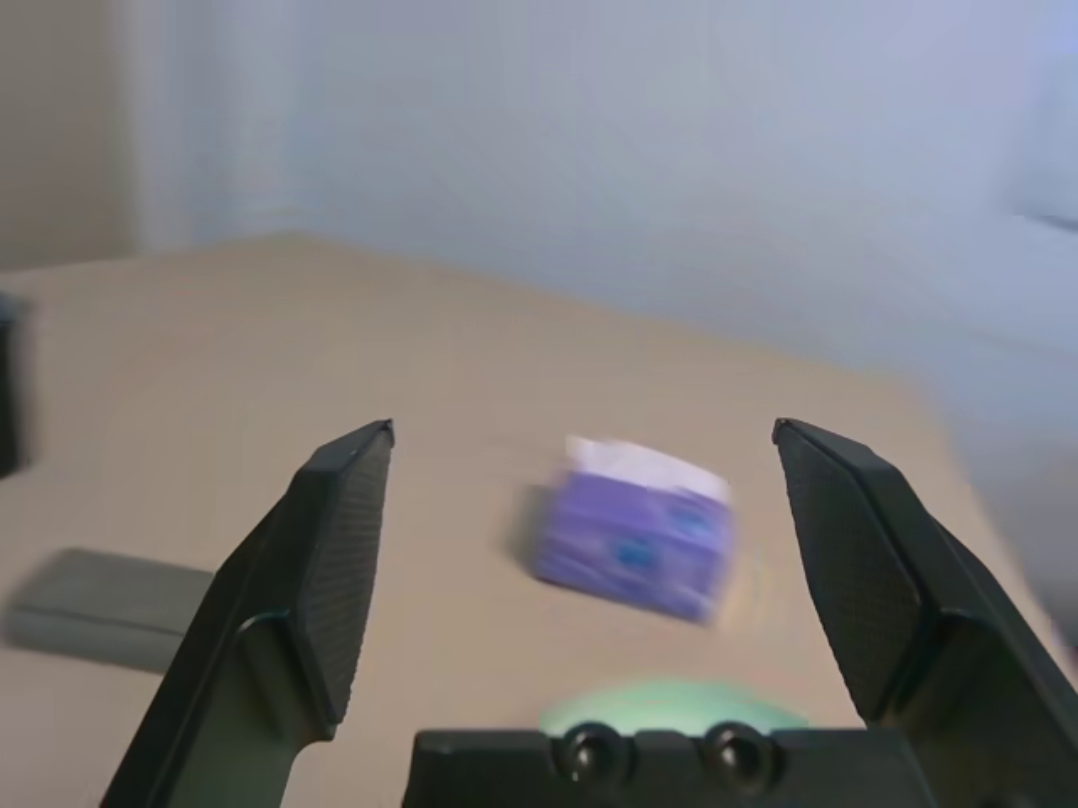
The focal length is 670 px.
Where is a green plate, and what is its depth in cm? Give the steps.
Position in the image: (691, 707)
Edge pixels: (556, 707), (780, 707)
Size in the image = 780 - 556 = 224 px
True size ≈ 13.6 cm
Depth = focal length · true size / size in the image = 670 · 13.6 / 224 = 40.7 cm
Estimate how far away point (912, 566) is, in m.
0.083
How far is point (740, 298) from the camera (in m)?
1.153
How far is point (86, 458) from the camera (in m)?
0.487
